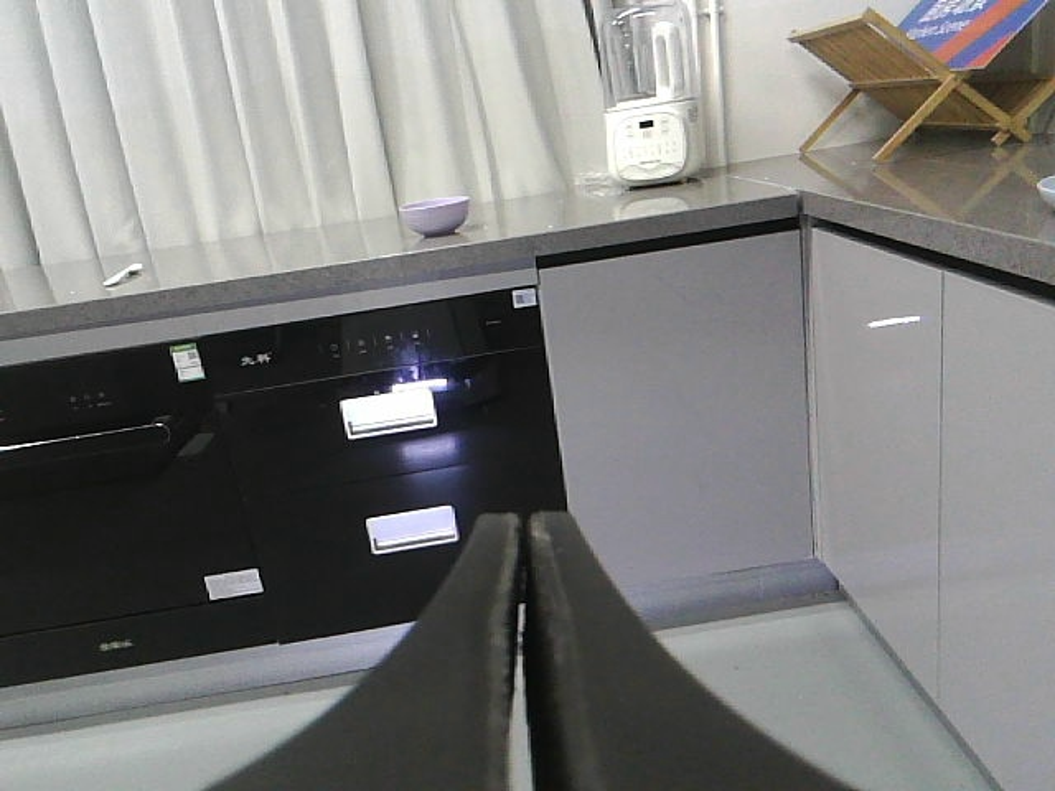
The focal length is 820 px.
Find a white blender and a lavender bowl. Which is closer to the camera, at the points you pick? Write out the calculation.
White blender: at (655, 99), depth ≈ 168.9 cm
Lavender bowl: at (437, 216), depth ≈ 145.7 cm
Compare the depths: 145.7 < 168.9
Closer to the camera: lavender bowl
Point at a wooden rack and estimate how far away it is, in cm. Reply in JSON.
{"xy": [899, 74], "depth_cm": 158.8}
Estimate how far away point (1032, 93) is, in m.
1.505
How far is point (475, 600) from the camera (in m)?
0.091
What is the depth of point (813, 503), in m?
1.564
